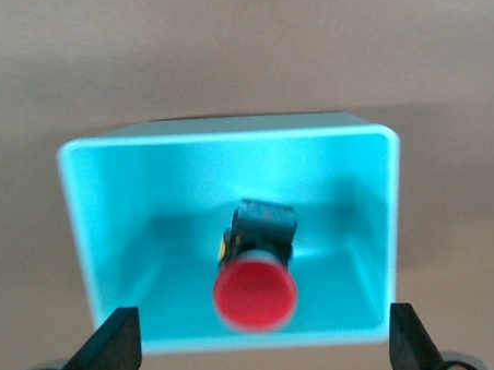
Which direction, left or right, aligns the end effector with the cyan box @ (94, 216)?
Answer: My answer: left.
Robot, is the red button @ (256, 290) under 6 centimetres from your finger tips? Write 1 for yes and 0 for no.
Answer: 1
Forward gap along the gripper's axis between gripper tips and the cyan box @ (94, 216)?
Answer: It's 0.040 metres.
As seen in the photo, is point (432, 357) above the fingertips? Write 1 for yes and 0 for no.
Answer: 0.
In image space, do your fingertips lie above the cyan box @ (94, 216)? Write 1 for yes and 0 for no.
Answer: 0.
